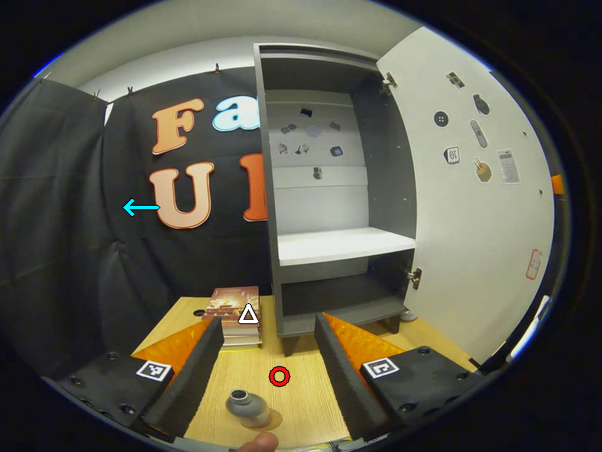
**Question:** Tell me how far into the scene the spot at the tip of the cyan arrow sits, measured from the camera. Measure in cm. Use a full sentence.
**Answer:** The range from the camera to the spot at the tip of the cyan arrow is 68.7 centimetres.

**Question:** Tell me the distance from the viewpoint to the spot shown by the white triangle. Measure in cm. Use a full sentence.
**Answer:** The distance between the lens and the spot shown by the white triangle is 51.5 centimetres.

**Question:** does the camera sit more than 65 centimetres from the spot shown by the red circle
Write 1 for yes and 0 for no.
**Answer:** 0

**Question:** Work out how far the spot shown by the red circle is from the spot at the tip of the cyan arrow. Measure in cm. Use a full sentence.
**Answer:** The actual distance between the spot shown by the red circle and the spot at the tip of the cyan arrow is close to 101.6 centimetres.

